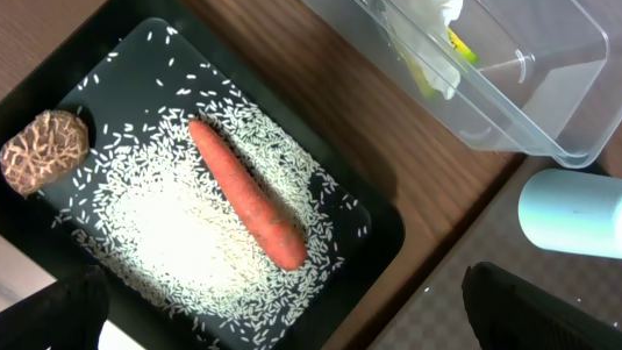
how far away is the carrot at 267,225 from the camera in this shot
=> ~27.7 cm
Would the carrot at 267,225 make it through a 1.1 cm-wide passage? Return a boolean.
=> false
Determine the length of the carrot at 267,225.
=> ~13.6 cm
What depth does the camera see the black tray at 18,215 at?
=> ~26.6 cm
Estimate, in the real 3D scene, the distance from the black tray at 18,215 to the carrot at 267,225.
=> ~17.8 cm
